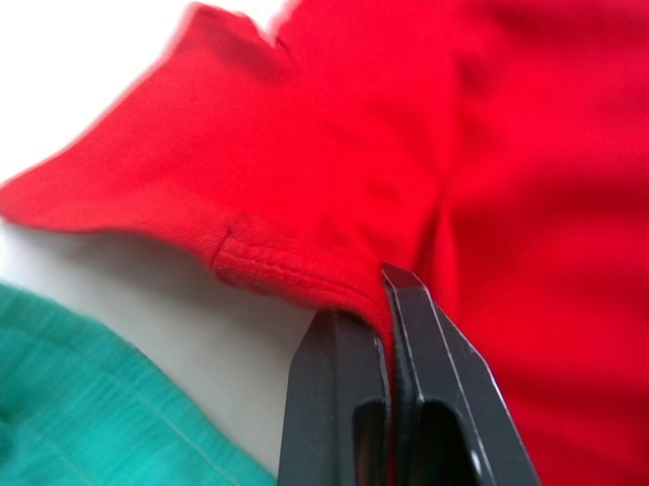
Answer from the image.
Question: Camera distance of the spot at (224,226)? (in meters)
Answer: It's roughly 0.077 meters from the lens.

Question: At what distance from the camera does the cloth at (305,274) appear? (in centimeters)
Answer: 6.8 centimeters or so.

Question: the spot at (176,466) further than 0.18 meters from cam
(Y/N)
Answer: N.

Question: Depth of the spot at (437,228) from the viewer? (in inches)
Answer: Approximately 4.1 inches.

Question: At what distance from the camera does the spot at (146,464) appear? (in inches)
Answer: 3.4 inches or so.

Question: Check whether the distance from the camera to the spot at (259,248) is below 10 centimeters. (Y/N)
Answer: Y.

